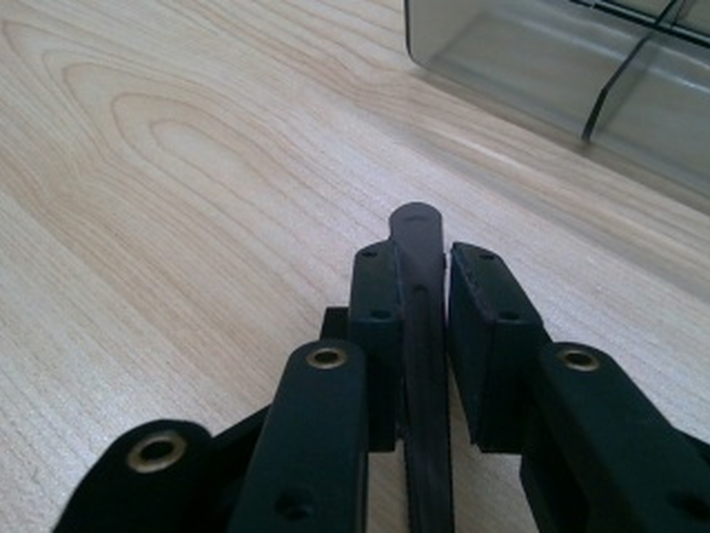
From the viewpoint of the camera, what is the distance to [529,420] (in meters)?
0.074

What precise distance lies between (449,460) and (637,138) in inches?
4.38

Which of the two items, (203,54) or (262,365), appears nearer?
(262,365)

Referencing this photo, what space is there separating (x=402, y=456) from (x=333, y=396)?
33 millimetres

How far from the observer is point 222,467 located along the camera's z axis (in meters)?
0.064

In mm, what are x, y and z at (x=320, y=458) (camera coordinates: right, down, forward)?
(-4, 21, 53)

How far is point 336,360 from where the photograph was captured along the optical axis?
0.238 ft

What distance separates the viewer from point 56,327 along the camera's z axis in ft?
0.418

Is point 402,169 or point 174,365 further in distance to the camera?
point 402,169

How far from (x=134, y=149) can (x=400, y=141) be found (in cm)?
8.5

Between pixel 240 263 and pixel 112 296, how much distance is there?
0.035m

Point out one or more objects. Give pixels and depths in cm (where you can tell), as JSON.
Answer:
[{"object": "clear compartment box", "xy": [691, 101]}, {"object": "thin dark strip", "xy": [420, 238], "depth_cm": 10.6}]

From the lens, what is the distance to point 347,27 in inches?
7.00

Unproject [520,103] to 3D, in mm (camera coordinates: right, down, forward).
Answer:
(52, -52, 149)

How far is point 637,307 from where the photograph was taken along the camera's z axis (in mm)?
113

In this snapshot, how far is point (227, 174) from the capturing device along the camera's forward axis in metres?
0.148

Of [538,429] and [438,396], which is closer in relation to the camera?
[538,429]

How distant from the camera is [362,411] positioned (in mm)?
61
